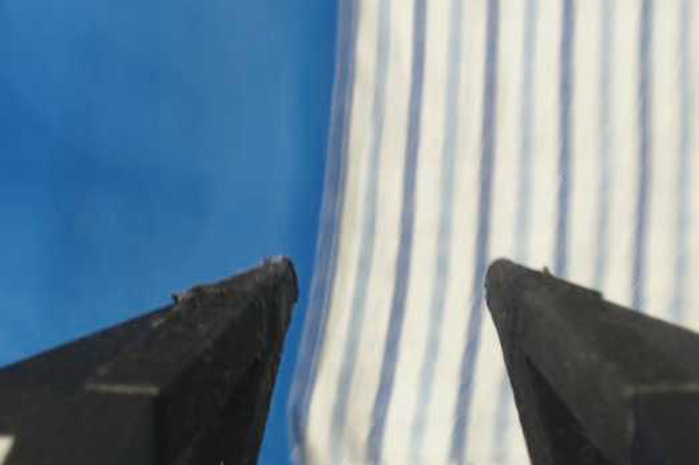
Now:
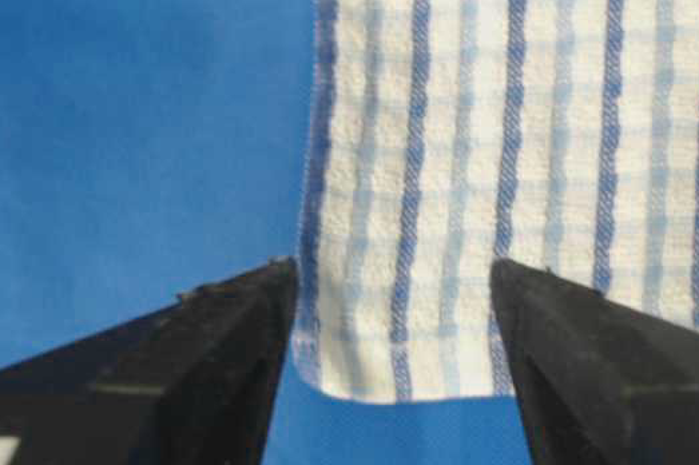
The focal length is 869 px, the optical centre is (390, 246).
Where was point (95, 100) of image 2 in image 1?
[100, 240]
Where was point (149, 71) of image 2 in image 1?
[146, 220]
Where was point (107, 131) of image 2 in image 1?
[106, 266]
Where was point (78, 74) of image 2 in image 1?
[88, 218]
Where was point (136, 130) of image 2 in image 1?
[130, 266]
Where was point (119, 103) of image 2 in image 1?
[119, 244]
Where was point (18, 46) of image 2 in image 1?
[42, 193]
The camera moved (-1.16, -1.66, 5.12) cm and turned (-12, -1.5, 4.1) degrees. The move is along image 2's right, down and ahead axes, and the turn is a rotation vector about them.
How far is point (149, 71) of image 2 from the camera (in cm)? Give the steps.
Same point in image 1: (146, 220)
Lens distortion: small
Corrected for the turn = (146, 220) rotated by (12, 1.5, -4.1) degrees = (156, 52)
Disparity in y = 52 - 71 = -19 px
Pixels from centre = 52 - 246 = -194 px
Depth = (focal length × move down - pixels from centre × move ahead) / disparity = (869 × (-1.66) - (-194) × 5.12) / (-19) = (-1442.54 - (-993.28)) / (-19) = -449.26 / (-19) = 23.6 cm
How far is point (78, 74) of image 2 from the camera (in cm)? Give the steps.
Same point in image 1: (88, 218)
Lens distortion: small
Corrected for the turn = (88, 218) rotated by (12, 1.5, -4.1) degrees = (98, 55)
Disparity in x = 98 - 78 = 20 px
Pixels from centre = 98 - 390 = -292 px
Depth = (focal length × move right - pixels from centre × move ahead) / disparity = (869 × (-1.16) - (-292) × 5.12) / 20 = (-1008.04 - (-1495.04)) / 20 = 487 / 20 = 24.4 cm
